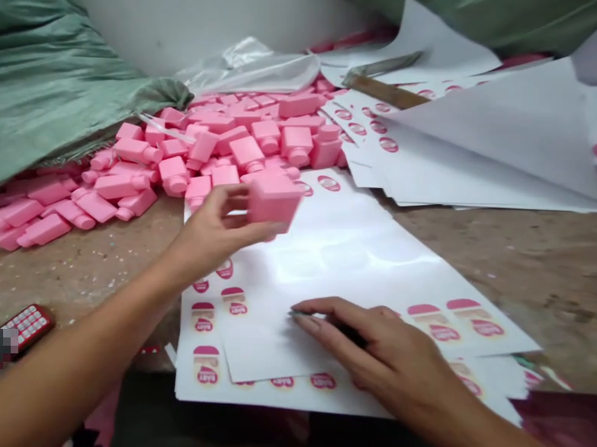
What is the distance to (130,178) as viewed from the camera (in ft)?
1.012

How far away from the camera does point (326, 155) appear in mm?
445

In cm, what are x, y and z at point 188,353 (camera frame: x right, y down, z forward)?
(-10.4, 17.7, 22.9)

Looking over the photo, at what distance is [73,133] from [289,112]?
413mm

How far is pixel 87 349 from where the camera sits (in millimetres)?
133

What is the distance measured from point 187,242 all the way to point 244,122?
389 mm

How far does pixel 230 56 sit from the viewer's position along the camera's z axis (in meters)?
0.781

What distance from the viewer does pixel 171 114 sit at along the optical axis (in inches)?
15.77

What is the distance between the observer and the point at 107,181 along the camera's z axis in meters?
0.298

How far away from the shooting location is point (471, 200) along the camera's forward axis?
0.441 meters

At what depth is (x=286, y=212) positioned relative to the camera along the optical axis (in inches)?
8.89

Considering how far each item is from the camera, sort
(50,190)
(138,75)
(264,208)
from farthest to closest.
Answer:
(138,75) → (50,190) → (264,208)

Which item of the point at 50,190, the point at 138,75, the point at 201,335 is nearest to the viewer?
the point at 201,335

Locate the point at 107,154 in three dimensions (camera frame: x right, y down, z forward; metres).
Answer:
(-0.314, -0.164, 0.323)

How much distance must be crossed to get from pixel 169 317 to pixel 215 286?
0.242 feet

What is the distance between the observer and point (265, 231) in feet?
0.692

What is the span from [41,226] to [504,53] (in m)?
0.942

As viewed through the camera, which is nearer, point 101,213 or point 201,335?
point 201,335

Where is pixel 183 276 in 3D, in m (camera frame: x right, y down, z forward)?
(-0.083, 0.056, 0.174)

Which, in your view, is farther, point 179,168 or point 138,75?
point 138,75

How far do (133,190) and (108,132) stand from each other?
0.171 metres

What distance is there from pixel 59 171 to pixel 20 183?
0.271 feet

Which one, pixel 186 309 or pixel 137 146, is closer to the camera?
pixel 186 309
